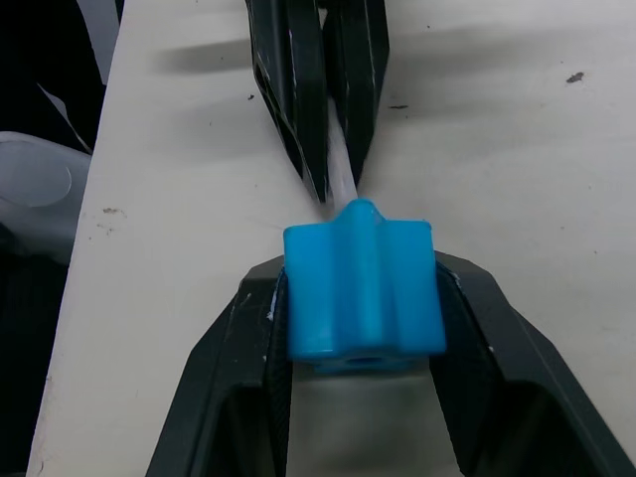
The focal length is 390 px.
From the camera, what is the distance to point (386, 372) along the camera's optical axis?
3.58 inches

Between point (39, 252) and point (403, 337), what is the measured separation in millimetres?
313

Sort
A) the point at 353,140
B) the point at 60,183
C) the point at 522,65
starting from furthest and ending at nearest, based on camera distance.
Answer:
the point at 60,183, the point at 522,65, the point at 353,140

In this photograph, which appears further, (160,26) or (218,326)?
(160,26)

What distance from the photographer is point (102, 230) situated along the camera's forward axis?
11.5cm

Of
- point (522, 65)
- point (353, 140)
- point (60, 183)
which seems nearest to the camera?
point (353, 140)

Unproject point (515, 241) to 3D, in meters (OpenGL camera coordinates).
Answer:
(0.054, -0.002, -0.105)

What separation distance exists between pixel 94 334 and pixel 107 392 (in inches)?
0.62

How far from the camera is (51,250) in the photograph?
0.291 metres

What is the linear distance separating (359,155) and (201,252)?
52 millimetres

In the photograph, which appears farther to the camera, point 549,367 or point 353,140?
point 353,140

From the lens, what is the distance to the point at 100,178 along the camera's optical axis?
124 millimetres

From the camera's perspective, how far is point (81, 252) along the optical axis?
111 mm

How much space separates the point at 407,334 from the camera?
73mm

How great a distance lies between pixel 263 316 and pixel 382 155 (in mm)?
72

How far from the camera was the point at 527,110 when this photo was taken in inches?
5.01

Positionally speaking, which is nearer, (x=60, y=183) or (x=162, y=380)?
(x=162, y=380)

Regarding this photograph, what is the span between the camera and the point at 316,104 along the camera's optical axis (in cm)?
9.9

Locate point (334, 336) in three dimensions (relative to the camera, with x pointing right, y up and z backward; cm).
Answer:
(0.3, -1.9, -7.3)

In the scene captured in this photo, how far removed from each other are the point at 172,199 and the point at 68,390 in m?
0.057

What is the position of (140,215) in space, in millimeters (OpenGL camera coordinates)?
(-53, 6, -117)

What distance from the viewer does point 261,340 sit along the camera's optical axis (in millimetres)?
63

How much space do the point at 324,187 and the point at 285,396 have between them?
5.3cm
